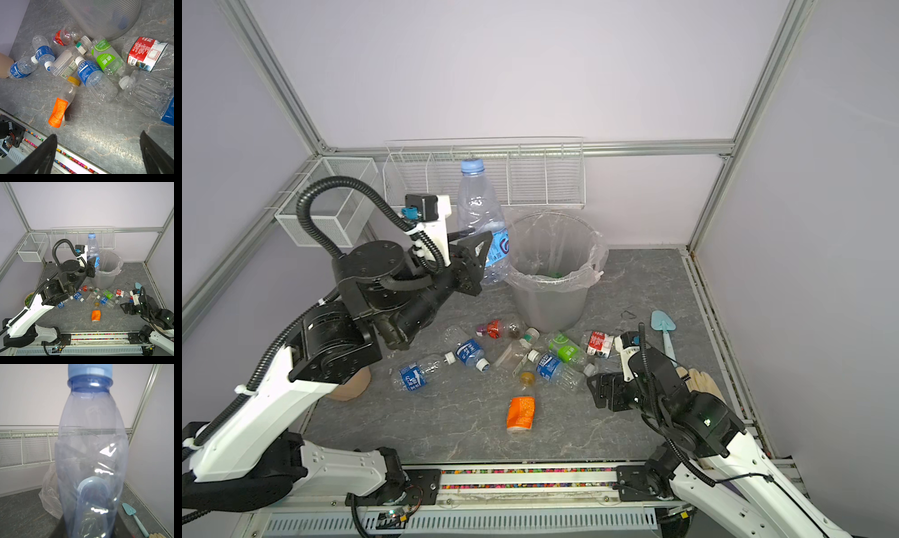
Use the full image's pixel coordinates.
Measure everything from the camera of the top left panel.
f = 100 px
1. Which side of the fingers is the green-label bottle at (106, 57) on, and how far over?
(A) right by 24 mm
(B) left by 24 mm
(A) right by 24 mm
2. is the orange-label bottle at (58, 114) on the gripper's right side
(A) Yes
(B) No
(B) No
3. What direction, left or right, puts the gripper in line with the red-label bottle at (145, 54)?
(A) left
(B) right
(B) right
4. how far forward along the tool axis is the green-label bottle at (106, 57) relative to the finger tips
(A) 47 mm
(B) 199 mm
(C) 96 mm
(B) 199 mm
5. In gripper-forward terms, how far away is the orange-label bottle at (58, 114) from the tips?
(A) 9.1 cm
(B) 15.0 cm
(B) 15.0 cm
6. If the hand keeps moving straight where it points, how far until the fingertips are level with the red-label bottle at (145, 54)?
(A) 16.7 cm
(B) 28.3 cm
(A) 16.7 cm
